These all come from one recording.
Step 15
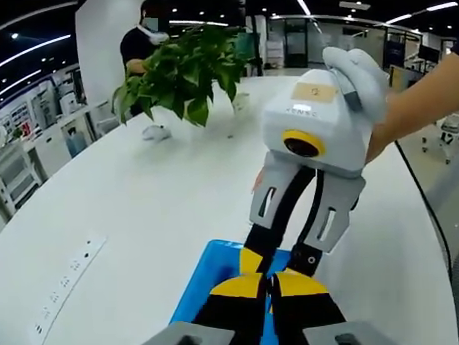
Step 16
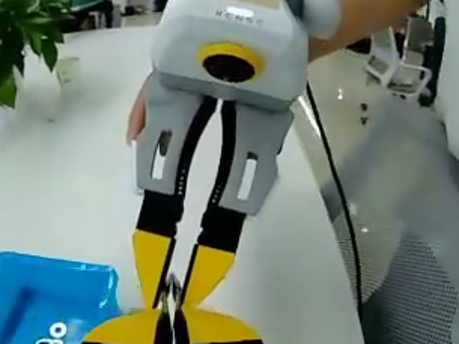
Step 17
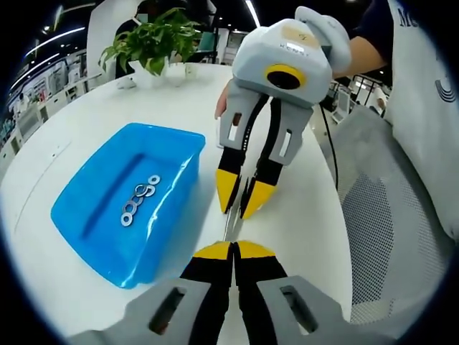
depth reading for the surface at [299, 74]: 7 centimeters
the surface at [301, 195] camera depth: 20 centimeters
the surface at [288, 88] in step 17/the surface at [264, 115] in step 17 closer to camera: the surface at [288, 88] in step 17
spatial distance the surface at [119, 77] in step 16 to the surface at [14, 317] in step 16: 72 centimeters
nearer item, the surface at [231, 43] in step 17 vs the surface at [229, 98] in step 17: the surface at [229, 98] in step 17
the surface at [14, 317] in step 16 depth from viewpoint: 22 centimeters
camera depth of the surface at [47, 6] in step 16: 48 centimeters
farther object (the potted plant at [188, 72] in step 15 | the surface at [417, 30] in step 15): the surface at [417, 30] in step 15
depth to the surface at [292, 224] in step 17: 17 centimeters
